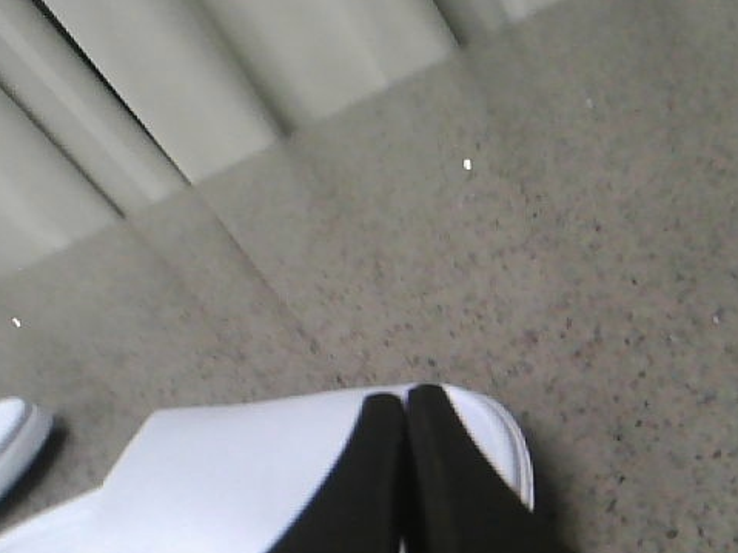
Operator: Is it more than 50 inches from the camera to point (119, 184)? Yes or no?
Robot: No.
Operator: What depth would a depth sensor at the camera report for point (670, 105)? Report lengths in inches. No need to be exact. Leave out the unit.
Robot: 14
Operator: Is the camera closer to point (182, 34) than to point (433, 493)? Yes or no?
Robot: No.
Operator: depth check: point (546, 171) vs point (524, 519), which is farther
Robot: point (546, 171)
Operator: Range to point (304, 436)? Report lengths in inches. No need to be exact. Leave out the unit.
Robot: 9
